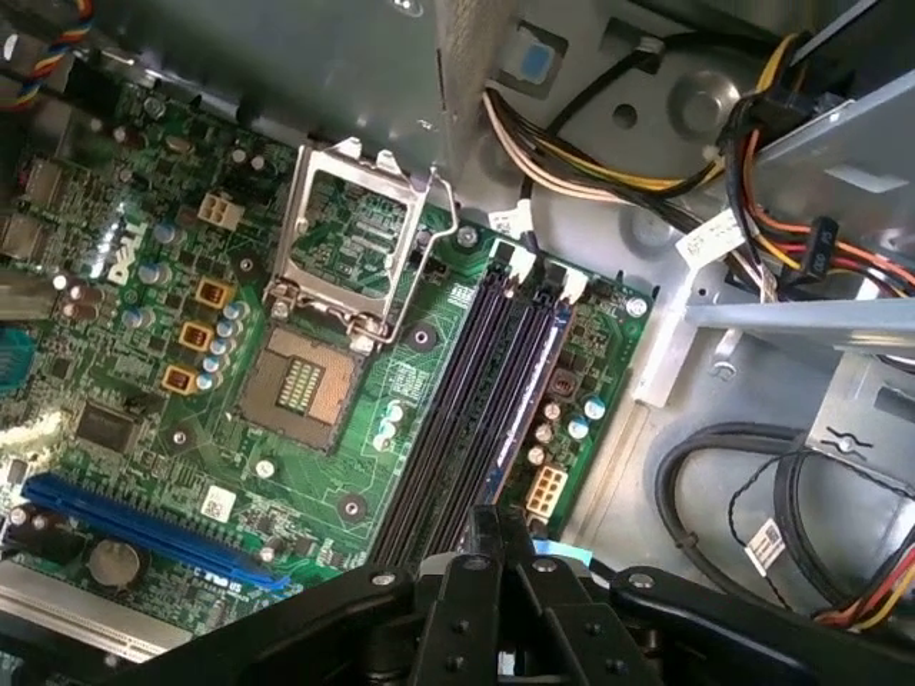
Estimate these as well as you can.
To grasp the square chip socket at (300, 386), what opening width is needed?
roughly 40 mm
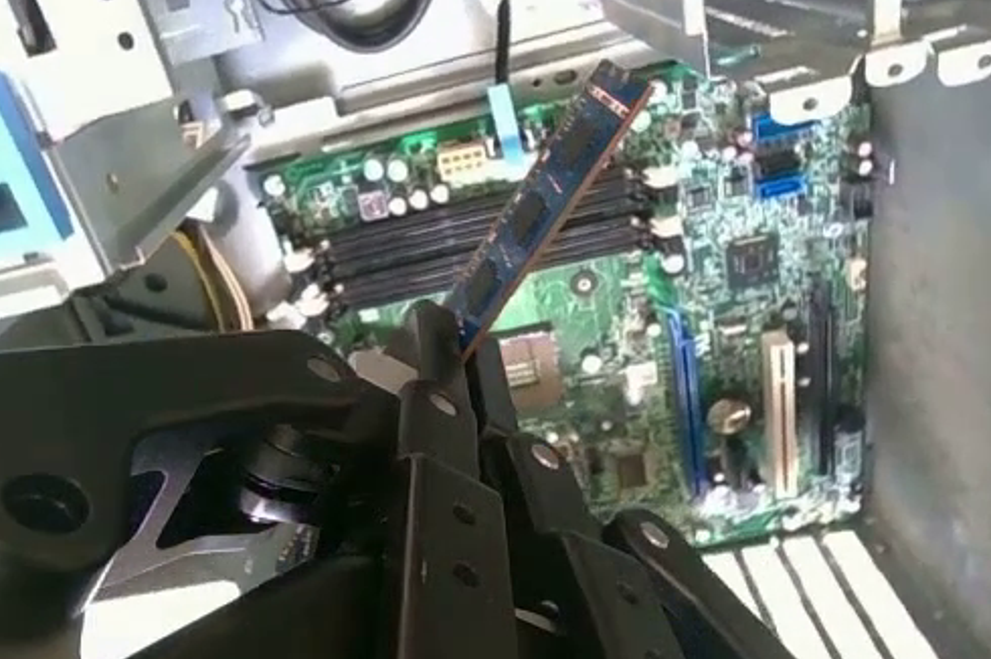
To grasp the small square chip at (751, 255), what opening width is needed?
roughly 22 mm
